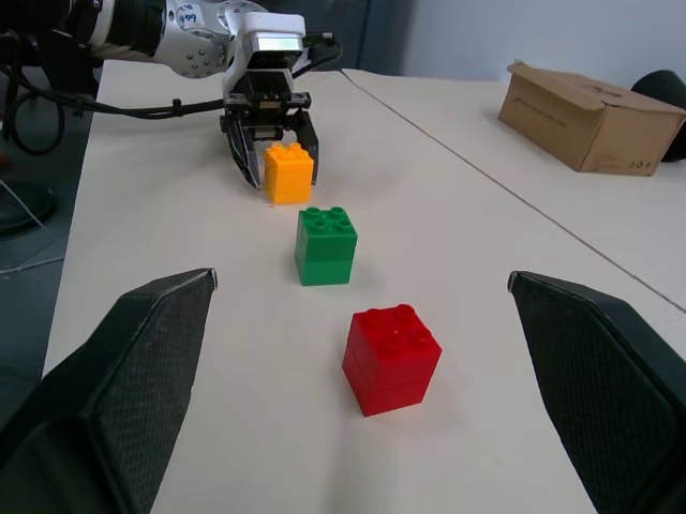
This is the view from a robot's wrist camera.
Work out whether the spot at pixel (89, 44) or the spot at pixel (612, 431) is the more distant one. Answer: spot at pixel (89, 44)
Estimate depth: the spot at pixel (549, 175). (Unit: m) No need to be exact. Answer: 0.48
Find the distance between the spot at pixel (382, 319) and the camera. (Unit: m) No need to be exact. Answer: 0.19
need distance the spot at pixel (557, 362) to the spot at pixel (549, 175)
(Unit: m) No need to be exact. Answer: 0.46
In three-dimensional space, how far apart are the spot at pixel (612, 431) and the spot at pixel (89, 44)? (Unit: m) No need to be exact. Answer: 0.39
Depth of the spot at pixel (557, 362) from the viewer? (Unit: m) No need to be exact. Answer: 0.08
